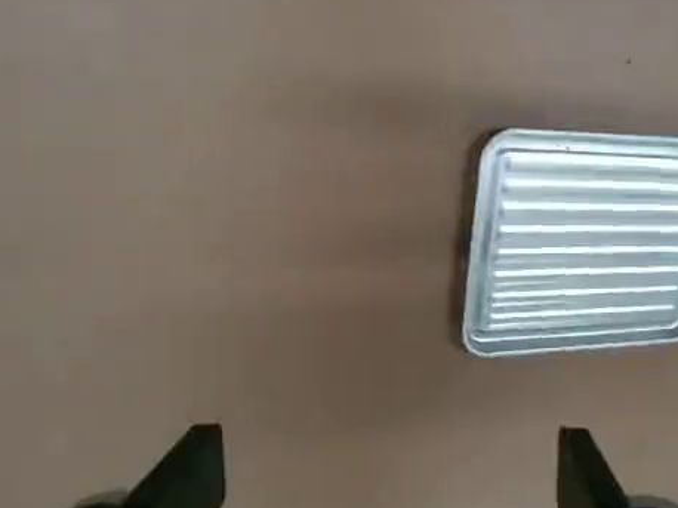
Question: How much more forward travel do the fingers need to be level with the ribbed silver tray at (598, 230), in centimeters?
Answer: Approx. 36.7cm

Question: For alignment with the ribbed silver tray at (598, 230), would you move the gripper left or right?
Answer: Right

